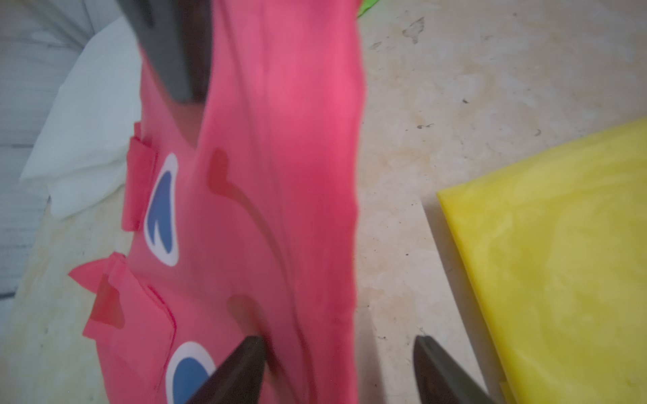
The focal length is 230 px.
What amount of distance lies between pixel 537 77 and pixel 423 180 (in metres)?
0.105

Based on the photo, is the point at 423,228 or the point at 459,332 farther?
the point at 423,228

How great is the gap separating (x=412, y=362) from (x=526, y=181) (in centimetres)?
11.2

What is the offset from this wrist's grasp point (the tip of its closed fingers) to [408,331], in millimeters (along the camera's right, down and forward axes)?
(46, 16, 37)

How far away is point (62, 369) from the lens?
0.204 m

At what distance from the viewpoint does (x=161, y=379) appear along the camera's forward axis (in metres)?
0.152

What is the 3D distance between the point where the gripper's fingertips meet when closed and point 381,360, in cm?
5.7

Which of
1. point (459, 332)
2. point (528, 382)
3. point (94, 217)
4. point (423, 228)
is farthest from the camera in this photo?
point (94, 217)

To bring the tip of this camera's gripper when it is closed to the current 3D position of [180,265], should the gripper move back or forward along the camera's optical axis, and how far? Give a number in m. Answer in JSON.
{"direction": "forward", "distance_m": 0.025}

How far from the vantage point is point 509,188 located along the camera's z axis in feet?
0.403

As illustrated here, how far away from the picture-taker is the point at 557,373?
0.098 m

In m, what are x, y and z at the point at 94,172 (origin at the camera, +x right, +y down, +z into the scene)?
(-0.252, -0.039, 0.242)

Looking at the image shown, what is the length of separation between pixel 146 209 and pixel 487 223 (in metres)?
0.213

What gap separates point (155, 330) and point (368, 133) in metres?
0.208

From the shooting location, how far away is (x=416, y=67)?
7.63 inches

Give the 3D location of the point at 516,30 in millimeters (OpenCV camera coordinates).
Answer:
(146, -132, 176)

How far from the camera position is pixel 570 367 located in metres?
0.096

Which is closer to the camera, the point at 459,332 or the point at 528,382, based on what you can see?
the point at 528,382

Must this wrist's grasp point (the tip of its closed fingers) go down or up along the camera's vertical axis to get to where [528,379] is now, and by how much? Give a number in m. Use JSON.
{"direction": "down", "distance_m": 0.021}

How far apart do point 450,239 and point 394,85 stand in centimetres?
13.1

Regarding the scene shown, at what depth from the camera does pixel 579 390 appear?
9.4 cm

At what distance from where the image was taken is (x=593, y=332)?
0.317ft

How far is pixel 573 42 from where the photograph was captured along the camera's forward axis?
15.9 cm

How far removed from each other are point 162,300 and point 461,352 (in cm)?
19.1

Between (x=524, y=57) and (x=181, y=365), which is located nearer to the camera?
(x=181, y=365)

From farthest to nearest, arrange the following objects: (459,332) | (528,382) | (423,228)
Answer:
(423,228)
(459,332)
(528,382)

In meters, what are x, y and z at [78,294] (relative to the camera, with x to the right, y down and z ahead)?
(-0.258, 0.080, 0.231)
